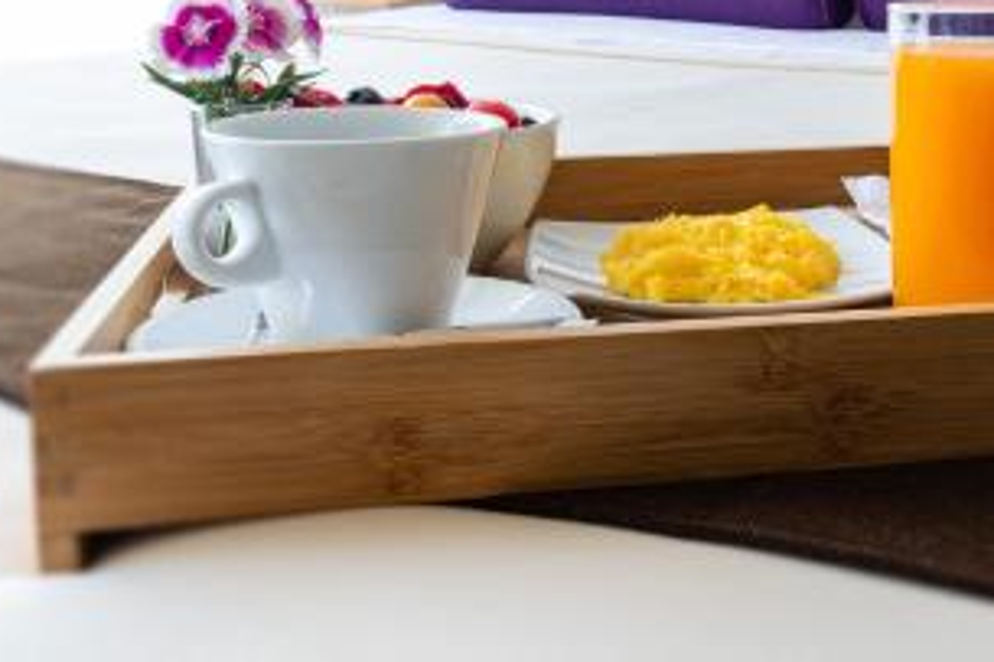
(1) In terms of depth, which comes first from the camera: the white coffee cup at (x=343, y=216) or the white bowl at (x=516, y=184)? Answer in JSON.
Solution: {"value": "white coffee cup"}
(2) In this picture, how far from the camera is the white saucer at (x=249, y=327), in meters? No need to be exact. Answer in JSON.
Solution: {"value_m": 0.77}
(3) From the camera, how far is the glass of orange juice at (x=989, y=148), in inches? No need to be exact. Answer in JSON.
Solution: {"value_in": 33}
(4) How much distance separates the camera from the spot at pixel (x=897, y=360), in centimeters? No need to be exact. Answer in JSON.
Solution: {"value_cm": 73}
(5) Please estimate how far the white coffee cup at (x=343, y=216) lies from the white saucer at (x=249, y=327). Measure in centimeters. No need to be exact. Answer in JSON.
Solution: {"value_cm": 6}
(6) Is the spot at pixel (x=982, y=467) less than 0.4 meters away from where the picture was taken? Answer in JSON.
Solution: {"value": false}
